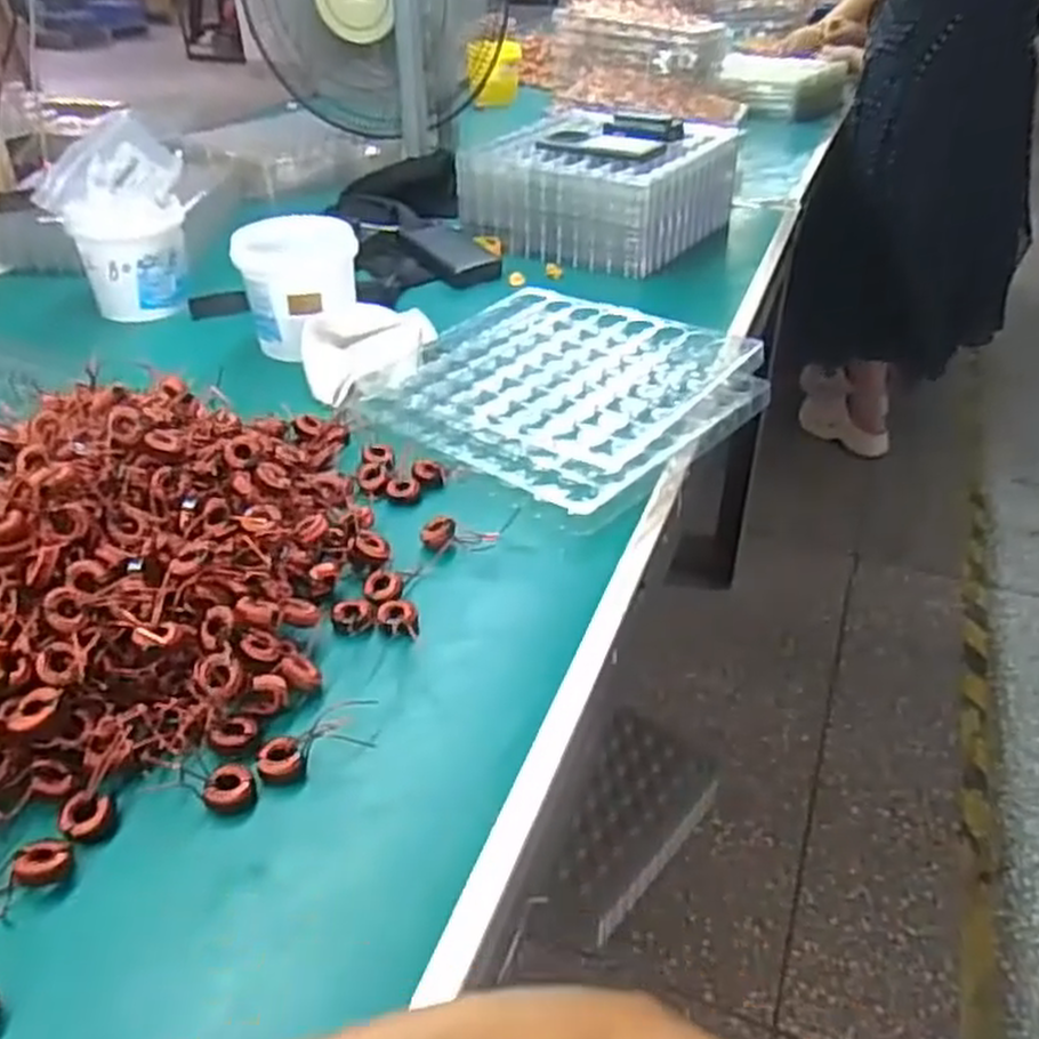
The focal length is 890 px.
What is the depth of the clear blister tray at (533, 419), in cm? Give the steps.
Endpoints: (350, 411), (768, 382)
True size ≈ 40.3 cm
Size in the image = √((768 - 350)² + (411 - 382)²) = 419 px
Depth = focal length · true size / size in the image = 890 · 40.3 / 419 = 85.6 cm
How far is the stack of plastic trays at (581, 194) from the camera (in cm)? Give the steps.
Endpoints: (456, 170), (731, 208)
True size ≈ 39.3 cm
Size in the image = √((731 - 456)² + (208 - 170)²) = 278 px
Depth = focal length · true size / size in the image = 890 · 39.3 / 278 = 125.8 cm
